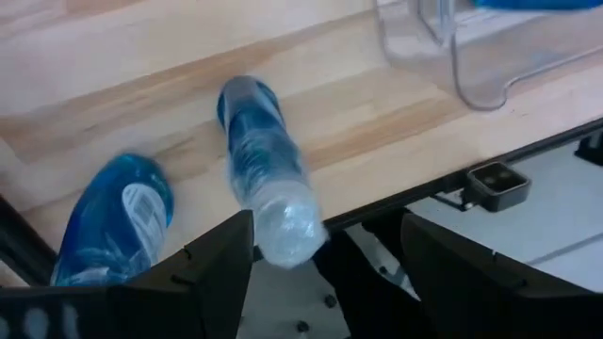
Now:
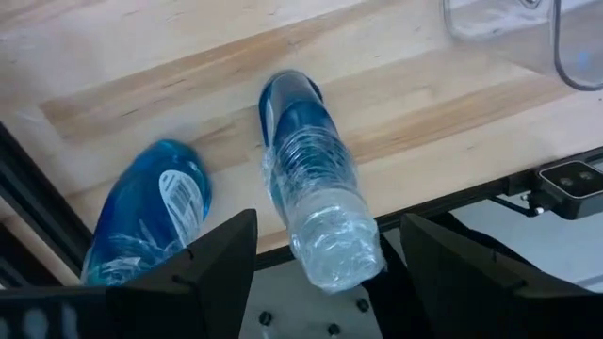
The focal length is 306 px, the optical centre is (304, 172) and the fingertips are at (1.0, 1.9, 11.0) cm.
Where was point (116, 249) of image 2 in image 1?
[84, 260]
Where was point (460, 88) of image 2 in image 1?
[398, 103]
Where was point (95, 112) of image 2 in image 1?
[55, 128]
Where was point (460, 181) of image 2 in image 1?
[403, 182]
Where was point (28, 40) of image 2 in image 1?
out of view
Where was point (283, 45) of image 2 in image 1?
[238, 65]
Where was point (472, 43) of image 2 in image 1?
[403, 66]
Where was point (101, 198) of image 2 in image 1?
[64, 212]
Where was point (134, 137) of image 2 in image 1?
[95, 152]
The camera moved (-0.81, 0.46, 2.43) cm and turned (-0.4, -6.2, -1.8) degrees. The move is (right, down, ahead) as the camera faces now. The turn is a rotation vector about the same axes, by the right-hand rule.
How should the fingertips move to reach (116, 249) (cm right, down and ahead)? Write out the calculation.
Same point in image 1: (84, 260)
Lens distortion: small, but the shift is too small to rely on once the turn is undone
Estimated depth ~ 13.9 cm
Right of the camera = (x - centre x) * depth / focal length = (116 - 304) * 13.9 / 306 = -8.5 cm
Down from the camera = (y - centre y) * depth / focal length = (249 - 172) * 13.9 / 306 = 3.5 cm
From the fingertips = (right, down, depth) - fingertips = (-8.5, 3.5, 13.9) - (1.0, 1.9, 11.0) = (-9.5, 1.6, 2.9) cm
Between the fingers? no
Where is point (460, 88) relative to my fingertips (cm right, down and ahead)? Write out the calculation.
Same point in image 1: (398, 103)
Lens distortion: small
Corrected for the turn = (398, 103) rotated by (0.4, 6.2, 1.8) degrees = (438, 102)
Disparity in x = 438 - 460 = -22 px
Pixels from centre = 438 - 304 = 134 px
Depth = (focal length * move right - pixels from centre * move ahead) / disparity = (306 * (-0.81) - 134 * 2.43) / (-22) = (-247.86 - 325.62) / (-22) = -573.48 / (-22) = 26.1 cm
Right of the camera = (x - centre x) * depth / focal length = (460 - 304) * 26.1 / 306 = 13.3 cm
Down from the camera = (y - centre y) * depth / focal length = (88 - 172) * 26.1 / 306 = -7.2 cm
From the fingertips = (right, down, depth) - fingertips = (13.3, -7.2, 26.1) - (1.0, 1.9, 11.0) = (12.3, -9.1, 15.1) cm
Between the fingers? no
